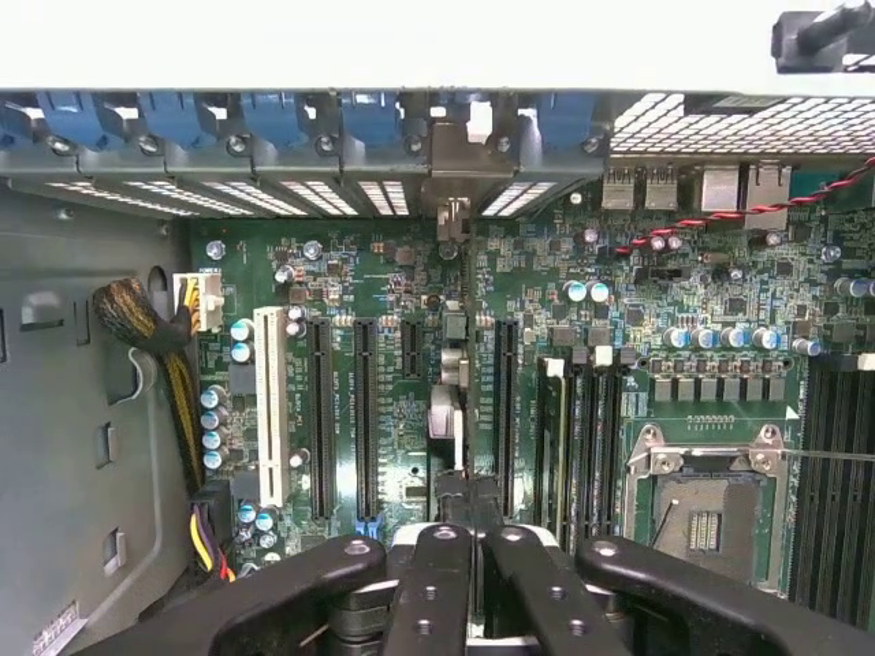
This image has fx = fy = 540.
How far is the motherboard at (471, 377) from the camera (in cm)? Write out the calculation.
Physical size ≈ 27.5 cm
Edges: (198, 364), (807, 395)
Apparent size = sqrt((807 - 198)^2 + (395 - 364)^2) = 610 px
Distance from the camera = focal length * physical size / apparent size = 540 * 27.5 / 610 = 24.3 cm
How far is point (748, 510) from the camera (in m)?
0.248
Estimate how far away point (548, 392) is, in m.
0.227
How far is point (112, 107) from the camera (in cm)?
11.5
